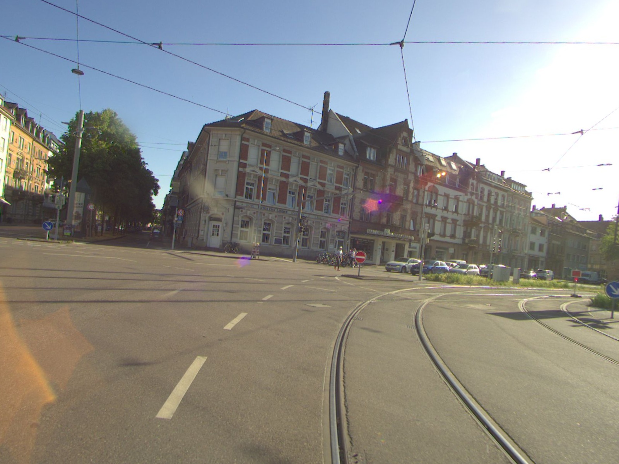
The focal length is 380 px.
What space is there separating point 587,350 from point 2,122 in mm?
68917

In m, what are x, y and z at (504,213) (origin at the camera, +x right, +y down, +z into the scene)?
(34.14, -3.04, 68.82)

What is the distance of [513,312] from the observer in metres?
12.7

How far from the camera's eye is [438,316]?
32.6 feet

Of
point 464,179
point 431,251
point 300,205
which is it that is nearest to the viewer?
point 300,205

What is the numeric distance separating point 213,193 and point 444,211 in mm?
35794

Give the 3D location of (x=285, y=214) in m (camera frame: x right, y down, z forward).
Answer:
(-2.44, -1.76, 38.86)

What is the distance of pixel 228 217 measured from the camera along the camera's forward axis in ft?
115

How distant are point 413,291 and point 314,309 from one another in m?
8.40

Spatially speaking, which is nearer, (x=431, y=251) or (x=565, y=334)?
(x=565, y=334)

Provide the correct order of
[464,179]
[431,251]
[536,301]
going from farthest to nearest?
[464,179]
[431,251]
[536,301]

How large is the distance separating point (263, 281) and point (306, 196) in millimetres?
27990

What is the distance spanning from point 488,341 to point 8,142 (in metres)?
69.6

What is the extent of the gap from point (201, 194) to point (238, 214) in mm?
5806

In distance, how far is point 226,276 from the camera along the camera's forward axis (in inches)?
537

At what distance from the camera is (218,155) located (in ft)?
117

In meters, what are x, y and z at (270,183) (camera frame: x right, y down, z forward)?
(-3.88, -4.59, 37.70)

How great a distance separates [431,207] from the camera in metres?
54.8

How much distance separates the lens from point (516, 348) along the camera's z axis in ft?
22.8

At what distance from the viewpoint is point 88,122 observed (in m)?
37.9

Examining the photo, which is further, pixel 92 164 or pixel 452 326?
pixel 92 164

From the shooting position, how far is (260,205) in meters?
31.4
